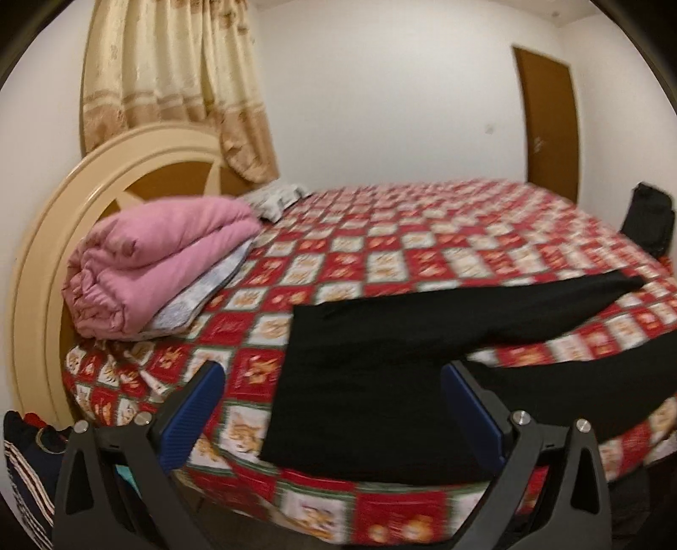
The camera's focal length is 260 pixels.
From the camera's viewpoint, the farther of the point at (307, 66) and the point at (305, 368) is the point at (307, 66).
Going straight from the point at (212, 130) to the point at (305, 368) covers one hundred twenty-nine centimetres.
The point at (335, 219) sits ninety-two centimetres from the camera.
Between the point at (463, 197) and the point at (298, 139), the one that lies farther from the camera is the point at (298, 139).
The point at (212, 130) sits one hundred four centimetres from the camera.
